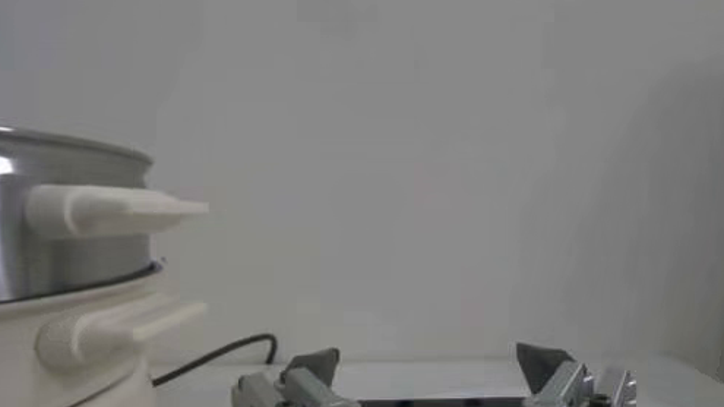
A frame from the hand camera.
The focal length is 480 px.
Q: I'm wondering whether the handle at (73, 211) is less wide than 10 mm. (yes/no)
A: No.
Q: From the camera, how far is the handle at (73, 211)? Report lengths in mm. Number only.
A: 206
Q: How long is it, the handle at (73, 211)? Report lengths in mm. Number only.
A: 88
